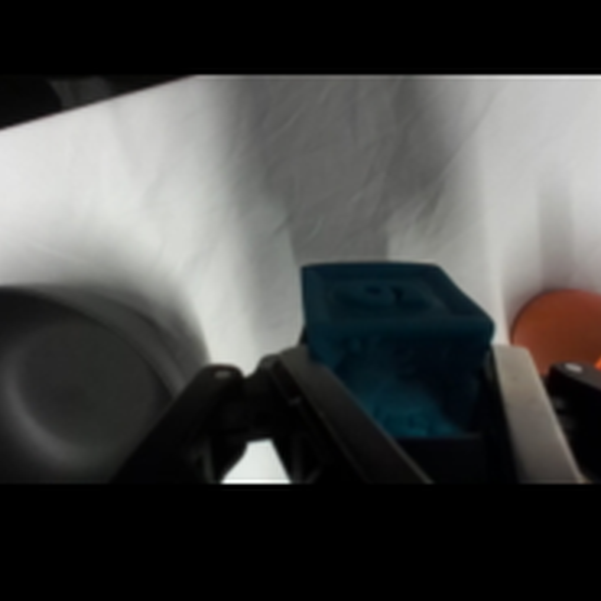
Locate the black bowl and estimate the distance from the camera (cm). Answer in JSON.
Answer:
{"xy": [50, 388], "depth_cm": 26.4}

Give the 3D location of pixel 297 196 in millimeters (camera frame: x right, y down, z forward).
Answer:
(-2, -61, 229)

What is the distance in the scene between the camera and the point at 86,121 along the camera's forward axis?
21.8 cm

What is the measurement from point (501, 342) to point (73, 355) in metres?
0.278

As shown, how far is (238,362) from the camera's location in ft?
0.847

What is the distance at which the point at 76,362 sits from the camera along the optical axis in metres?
0.259

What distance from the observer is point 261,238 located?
0.774ft

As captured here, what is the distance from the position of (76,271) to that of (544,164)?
0.286 m

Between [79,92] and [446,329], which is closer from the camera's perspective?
[446,329]

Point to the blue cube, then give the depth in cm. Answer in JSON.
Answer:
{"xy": [397, 352], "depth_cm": 11.0}

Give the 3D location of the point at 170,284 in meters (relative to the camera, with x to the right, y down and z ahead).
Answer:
(-0.081, -0.010, 0.244)

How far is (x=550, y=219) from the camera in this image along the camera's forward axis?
9.13 inches

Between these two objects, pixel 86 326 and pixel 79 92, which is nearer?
pixel 79 92

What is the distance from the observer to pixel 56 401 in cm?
26.7

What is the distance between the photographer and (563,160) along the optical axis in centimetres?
22.3

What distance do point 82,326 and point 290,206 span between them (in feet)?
0.507

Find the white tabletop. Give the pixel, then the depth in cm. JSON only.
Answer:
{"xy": [125, 209], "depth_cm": 23.1}

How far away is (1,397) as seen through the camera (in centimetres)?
25.9

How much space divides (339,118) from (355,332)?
0.156 meters
